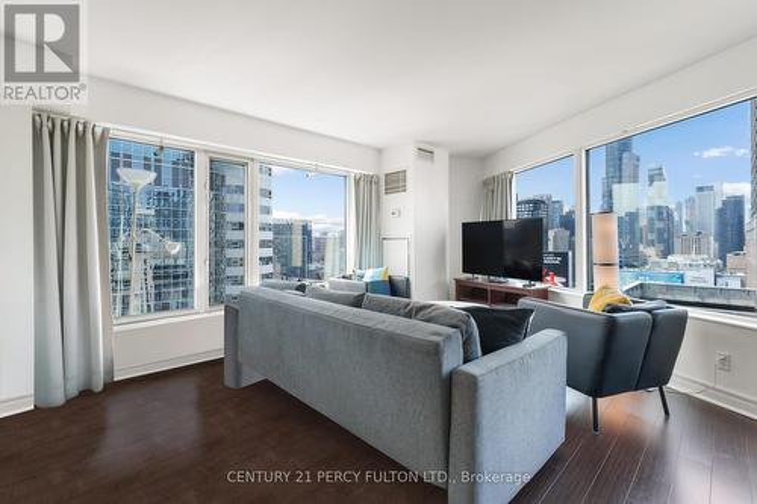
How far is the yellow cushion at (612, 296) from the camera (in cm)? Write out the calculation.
Opposite edges: (588, 308), (629, 297)
Actual size ≈ 30.6 cm
Apparent size = √((629 - 588)² + (308 - 297)²) = 42 px
Focal length ≈ 340 px
Distance = focal length · actual size / apparent size = 340 · 30.6 / 42 = 247.7 cm
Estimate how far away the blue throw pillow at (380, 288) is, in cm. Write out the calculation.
Opposite edges: (365, 287), (391, 287)
Actual size ≈ 31.6 cm
Apparent size = 391 - 365 = 26 px
Distance = focal length · actual size / apparent size = 340 · 31.6 / 26 = 413.2 cm
